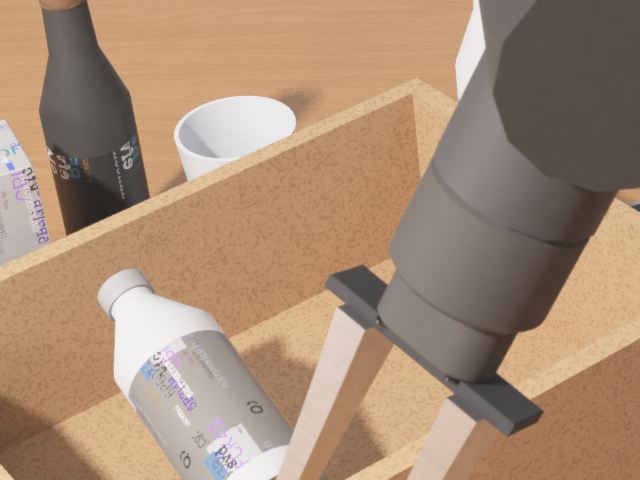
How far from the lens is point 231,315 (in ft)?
4.014

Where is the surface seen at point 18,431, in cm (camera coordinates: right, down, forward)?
(-18.4, 11.7, 116.3)

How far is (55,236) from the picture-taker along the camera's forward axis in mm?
1355

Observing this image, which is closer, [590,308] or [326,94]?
[590,308]

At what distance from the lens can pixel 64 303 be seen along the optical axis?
1.141 m

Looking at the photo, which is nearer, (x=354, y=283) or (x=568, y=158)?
(x=568, y=158)

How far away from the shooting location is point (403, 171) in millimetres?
1257

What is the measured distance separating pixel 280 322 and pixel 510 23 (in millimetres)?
676

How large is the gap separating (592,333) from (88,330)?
30.8cm

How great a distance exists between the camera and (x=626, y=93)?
0.588 metres

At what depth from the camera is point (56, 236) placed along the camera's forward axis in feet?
4.446

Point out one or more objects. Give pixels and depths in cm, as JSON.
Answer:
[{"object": "bottle", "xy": [192, 386], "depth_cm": 100.9}]

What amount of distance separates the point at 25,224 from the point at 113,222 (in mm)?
52

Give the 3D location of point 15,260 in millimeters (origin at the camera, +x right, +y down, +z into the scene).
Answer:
(-180, 12, 1122)

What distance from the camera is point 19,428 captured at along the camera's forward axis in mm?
1163

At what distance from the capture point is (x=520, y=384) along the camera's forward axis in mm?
980

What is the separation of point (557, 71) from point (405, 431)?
58.0 cm

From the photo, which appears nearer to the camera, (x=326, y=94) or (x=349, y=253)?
(x=349, y=253)
